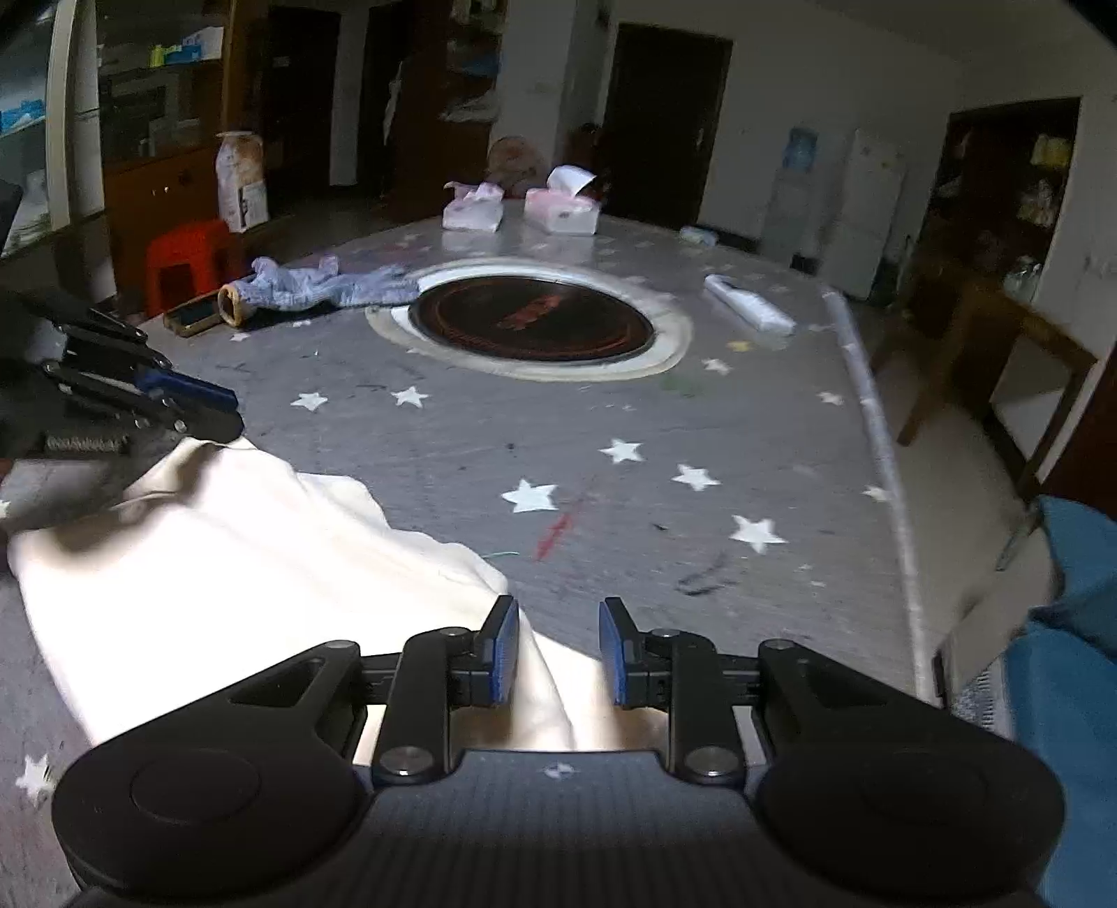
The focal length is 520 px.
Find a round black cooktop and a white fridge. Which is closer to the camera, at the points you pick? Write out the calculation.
Round black cooktop: pixel (506, 316), depth ≈ 47.5 cm
White fridge: pixel (855, 237), depth ≈ 344.3 cm
Compare the depths: 47.5 < 344.3
Closer to the camera: round black cooktop
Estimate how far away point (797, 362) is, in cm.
48.9
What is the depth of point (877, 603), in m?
0.24
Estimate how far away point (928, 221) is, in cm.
326.4
